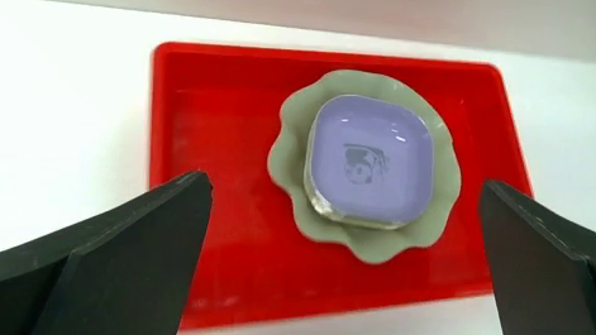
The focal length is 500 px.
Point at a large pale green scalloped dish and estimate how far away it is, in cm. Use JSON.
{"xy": [375, 245], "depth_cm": 53.7}
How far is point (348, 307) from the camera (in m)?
0.479
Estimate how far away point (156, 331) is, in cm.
11.4
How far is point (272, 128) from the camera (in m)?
0.606
